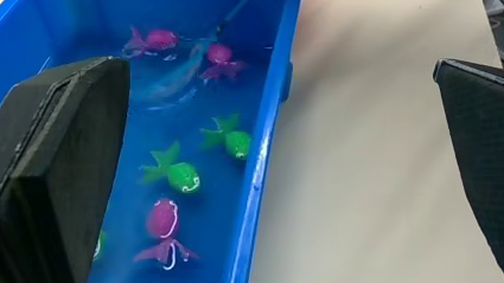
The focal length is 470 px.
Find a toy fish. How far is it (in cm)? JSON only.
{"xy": [164, 216], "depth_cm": 24.1}
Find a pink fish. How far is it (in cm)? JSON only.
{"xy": [161, 39], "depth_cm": 33.9}
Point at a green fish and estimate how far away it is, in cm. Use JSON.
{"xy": [182, 175], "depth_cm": 25.6}
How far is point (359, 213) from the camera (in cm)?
26.2
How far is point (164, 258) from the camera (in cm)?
23.0
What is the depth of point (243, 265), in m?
0.167
